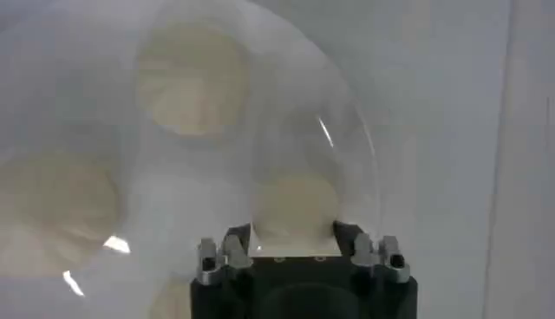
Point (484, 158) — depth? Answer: About 12.0 inches.
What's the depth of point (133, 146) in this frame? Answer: That's 8.2 inches.
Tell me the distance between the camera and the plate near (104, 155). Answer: That's 7.9 inches.
